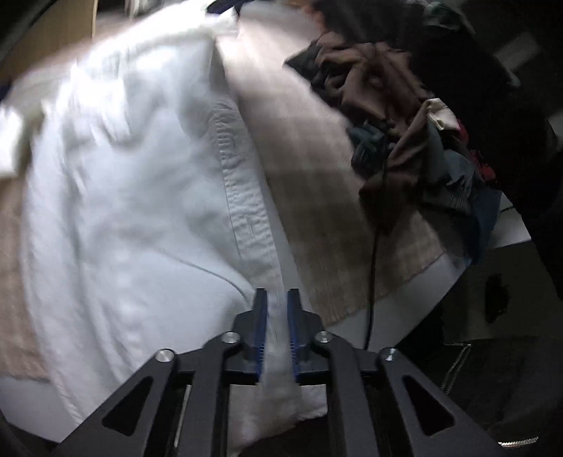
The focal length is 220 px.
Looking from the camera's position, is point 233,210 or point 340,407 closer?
point 340,407

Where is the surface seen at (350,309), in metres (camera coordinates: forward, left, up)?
(0.185, -0.065, -0.068)

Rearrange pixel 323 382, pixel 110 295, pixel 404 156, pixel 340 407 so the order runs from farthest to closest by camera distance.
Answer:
pixel 404 156 → pixel 110 295 → pixel 323 382 → pixel 340 407

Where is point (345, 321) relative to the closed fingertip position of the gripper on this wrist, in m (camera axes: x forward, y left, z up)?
(0.049, -0.060, -0.043)

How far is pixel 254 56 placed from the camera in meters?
0.254

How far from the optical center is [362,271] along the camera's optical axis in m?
0.202

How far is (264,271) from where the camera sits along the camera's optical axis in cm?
15.2

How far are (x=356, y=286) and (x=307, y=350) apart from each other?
0.132 meters

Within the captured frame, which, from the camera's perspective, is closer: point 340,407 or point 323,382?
point 340,407

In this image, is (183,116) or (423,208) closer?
(183,116)

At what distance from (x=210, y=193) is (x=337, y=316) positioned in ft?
0.484

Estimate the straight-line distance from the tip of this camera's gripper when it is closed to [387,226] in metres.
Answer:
0.167

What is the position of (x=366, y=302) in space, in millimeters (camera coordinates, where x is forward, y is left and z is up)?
(194, -85, -65)

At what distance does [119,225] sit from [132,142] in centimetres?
7.4

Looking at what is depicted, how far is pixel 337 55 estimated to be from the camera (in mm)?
236

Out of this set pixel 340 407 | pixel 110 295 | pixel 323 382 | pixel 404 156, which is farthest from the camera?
pixel 404 156

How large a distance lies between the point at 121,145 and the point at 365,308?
26.9 cm

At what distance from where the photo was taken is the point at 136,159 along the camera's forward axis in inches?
5.45

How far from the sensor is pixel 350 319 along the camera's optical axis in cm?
18.3

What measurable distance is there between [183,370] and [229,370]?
0.058ft

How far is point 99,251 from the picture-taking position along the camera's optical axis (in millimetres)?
113

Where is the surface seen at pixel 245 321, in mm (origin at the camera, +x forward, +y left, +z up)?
(94, 16, -40)

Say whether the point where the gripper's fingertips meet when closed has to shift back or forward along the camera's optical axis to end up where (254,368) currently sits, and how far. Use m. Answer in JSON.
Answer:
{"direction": "back", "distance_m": 0.060}

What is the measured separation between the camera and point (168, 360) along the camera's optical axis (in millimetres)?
63

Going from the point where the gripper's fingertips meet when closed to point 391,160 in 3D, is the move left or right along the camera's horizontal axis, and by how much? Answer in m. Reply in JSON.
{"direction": "right", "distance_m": 0.138}

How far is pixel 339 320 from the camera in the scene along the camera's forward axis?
0.584ft
